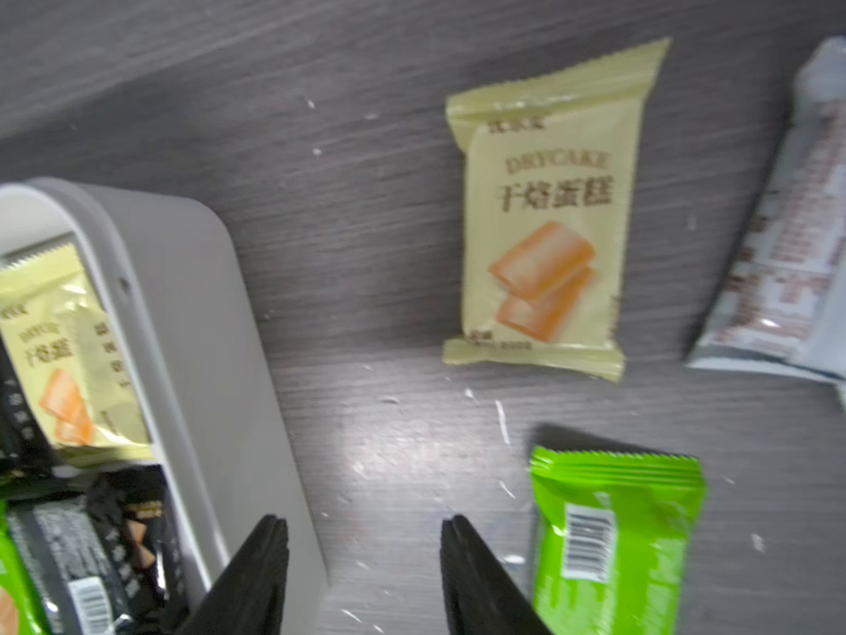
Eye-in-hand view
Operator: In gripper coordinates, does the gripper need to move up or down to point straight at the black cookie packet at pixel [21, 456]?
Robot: down
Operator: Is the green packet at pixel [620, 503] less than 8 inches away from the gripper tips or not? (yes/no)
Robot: Yes
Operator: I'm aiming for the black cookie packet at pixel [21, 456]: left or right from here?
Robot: left
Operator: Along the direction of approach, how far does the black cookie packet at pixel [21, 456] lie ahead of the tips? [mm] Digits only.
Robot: 58
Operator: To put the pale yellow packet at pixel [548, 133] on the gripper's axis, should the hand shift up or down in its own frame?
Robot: up
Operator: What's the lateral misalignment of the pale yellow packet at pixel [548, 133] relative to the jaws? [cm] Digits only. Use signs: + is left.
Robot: -4.7
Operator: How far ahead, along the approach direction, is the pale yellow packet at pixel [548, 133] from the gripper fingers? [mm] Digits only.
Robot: 50
